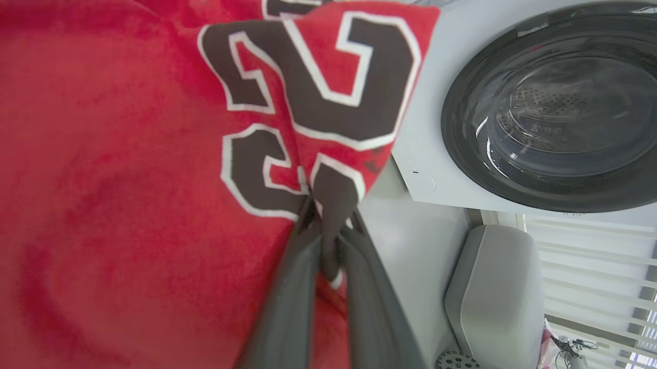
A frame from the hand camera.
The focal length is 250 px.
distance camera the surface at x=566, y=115 Estimated at 45.7 centimeters.
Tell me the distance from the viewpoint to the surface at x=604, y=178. 47.0 centimeters.
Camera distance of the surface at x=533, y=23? 38.4 centimeters or so.
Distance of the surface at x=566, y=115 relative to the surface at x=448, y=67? It's about 23.8 centimeters.
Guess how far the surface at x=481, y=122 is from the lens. Close to 54.0 centimeters.
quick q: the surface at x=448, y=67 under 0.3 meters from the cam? nope
